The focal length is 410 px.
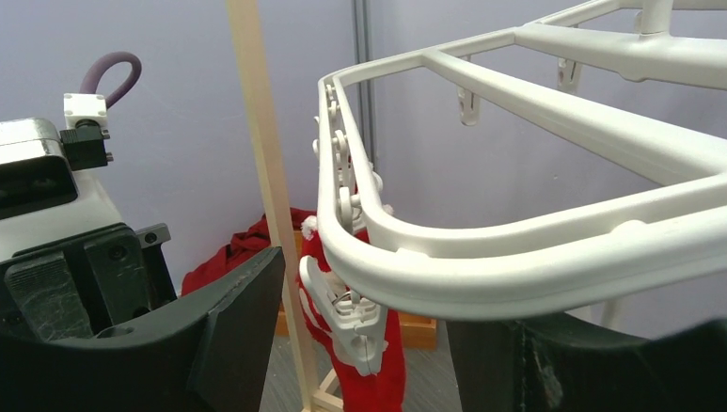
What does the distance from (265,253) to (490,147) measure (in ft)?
2.082

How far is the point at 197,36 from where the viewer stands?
2.370 ft

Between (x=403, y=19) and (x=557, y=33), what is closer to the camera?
(x=557, y=33)

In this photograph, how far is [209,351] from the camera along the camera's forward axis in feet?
0.263

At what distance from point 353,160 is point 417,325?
20.33 inches

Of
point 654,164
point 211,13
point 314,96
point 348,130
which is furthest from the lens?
point 314,96

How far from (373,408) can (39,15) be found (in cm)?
72.3

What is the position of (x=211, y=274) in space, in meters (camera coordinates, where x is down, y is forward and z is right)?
(0.138, 0.823, -0.308)

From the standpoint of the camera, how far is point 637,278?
0.231 feet

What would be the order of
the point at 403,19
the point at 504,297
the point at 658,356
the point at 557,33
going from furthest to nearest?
the point at 403,19 → the point at 557,33 → the point at 504,297 → the point at 658,356

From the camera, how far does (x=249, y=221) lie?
91.0 cm

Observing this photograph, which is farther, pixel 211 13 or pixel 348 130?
pixel 211 13

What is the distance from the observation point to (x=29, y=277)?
176 mm

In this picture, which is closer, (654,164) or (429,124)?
(654,164)

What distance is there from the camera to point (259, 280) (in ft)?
0.382

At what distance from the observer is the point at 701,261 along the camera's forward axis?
0.071m

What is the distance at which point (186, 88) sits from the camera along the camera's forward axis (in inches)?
29.29

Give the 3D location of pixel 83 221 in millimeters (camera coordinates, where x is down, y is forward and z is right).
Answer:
(8, 197, -137)

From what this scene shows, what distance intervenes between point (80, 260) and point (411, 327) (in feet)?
1.638

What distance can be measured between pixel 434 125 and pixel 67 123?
2.217 ft

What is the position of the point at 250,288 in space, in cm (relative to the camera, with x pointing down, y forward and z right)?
(2.2, 10.8, -3.0)

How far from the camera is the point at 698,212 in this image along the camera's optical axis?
0.079 m

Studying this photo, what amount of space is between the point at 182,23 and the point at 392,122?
0.455 meters
